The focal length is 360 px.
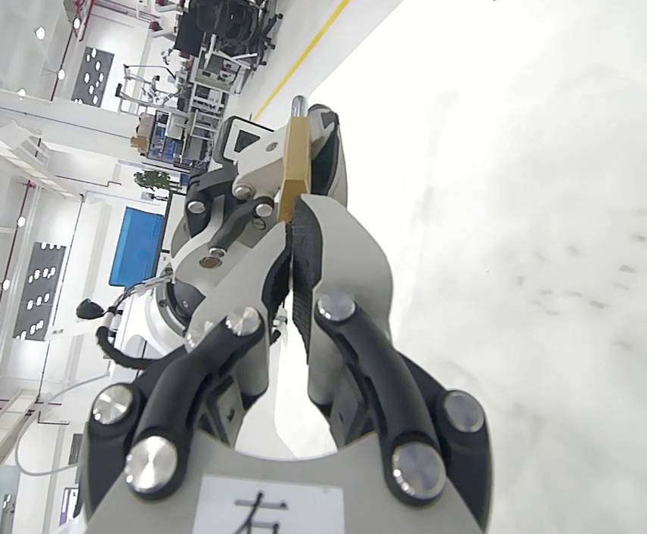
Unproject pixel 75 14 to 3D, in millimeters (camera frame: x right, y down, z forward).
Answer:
(-3997, -4103, 4948)

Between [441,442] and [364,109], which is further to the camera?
[364,109]

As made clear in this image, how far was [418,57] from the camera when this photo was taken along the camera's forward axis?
373 millimetres

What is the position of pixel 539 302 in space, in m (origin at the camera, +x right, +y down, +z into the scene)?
(0.138, 0.021, 0.251)

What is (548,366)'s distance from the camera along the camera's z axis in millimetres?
244

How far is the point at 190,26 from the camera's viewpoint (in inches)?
144.07

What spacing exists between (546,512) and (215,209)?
10.24 inches

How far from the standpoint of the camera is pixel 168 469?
6.4 centimetres

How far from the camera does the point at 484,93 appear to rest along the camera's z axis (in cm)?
29.7

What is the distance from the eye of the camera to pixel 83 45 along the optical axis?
16.712ft

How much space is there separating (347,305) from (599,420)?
204 millimetres

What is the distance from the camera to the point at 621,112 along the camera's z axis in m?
0.211

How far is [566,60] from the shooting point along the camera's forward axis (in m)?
0.239

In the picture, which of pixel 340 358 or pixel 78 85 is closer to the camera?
pixel 340 358

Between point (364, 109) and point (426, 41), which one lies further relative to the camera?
point (364, 109)

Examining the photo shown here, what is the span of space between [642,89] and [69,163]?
21.774ft

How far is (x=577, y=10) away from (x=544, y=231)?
0.483 feet
